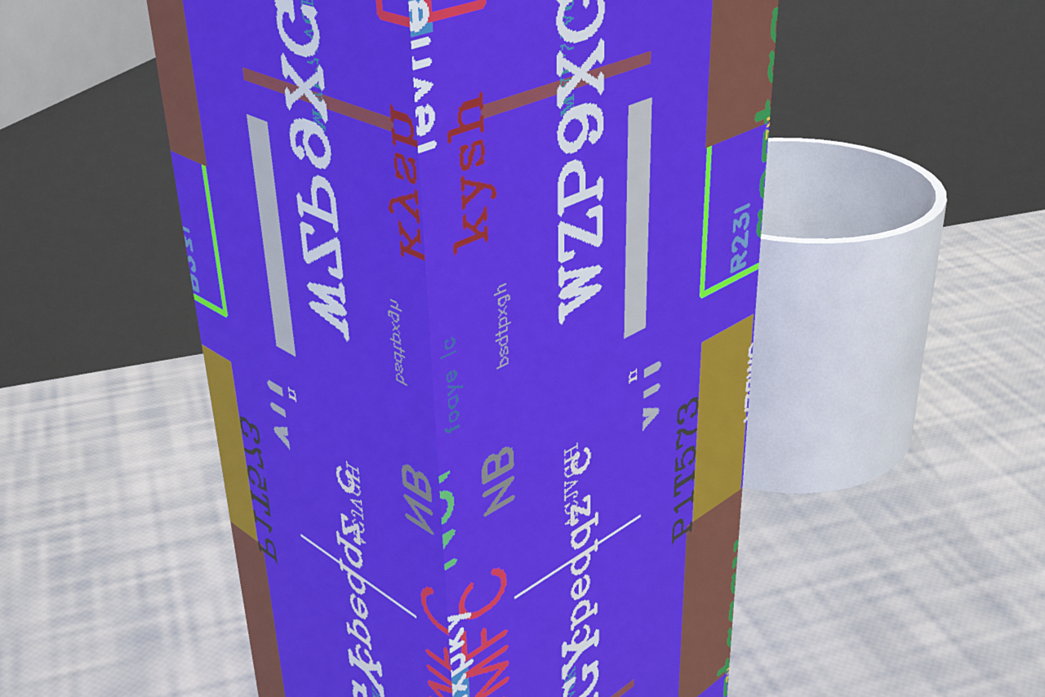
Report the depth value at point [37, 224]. Roughly 98.8 in
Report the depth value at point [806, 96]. Roughly 122.1 in
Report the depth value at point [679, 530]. Roughly 9.6 in
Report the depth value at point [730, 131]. Roughly 8.3 in
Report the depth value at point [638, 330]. Roughly 8.3 in
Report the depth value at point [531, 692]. Roughly 8.9 in
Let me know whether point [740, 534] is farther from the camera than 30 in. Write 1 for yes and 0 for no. 0
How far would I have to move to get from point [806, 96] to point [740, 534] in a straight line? Roughly 113.0 in
